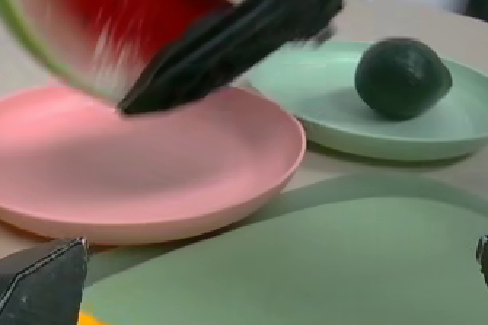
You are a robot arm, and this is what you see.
Input: Assuming grippers parked at each side edge of the image and the closer one picks things up, will the right gripper pick up the avocado?
Output: Yes
Input: For someone behind the camera facing the same way, is the avocado on their right-hand side?
Output: Yes
